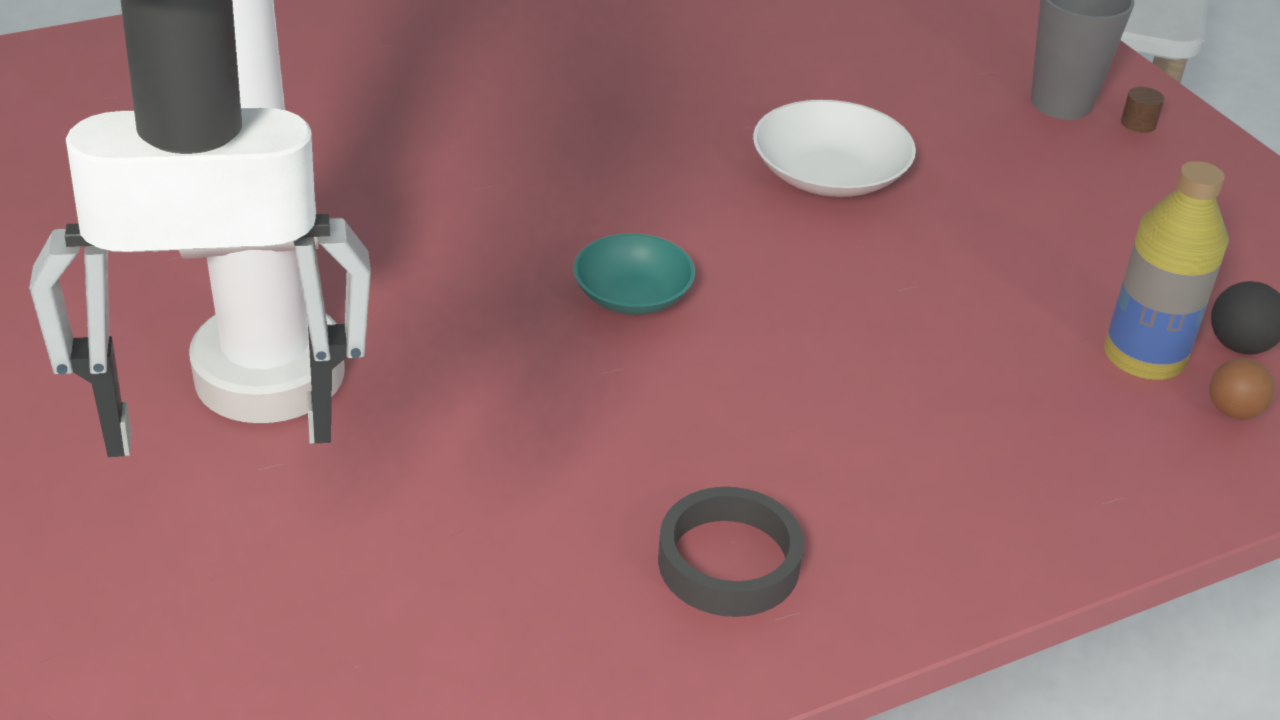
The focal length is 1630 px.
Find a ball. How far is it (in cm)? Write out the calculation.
Location: (1247, 317)
Opposite edges: (1245, 281), (1245, 353)
Size in pixels = 353 - 281 = 72 px
Real size ~ 5.5 cm
Depth = focal length * real size / size in pixels = 1630 * 5.5 / 72 = 124.5 cm
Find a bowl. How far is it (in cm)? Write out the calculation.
Location: (834, 147)
Opposite edges: (756, 148), (914, 148)
Size in pixels = 914 - 756 = 158 px
Real size ~ 13.8 cm
Depth = focal length * real size / size in pixels = 1630 * 13.8 / 158 = 142.4 cm
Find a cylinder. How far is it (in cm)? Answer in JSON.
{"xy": [1142, 109], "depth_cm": 149.5}
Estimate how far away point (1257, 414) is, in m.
1.186
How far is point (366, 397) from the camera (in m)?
1.182
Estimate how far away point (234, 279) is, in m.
1.097
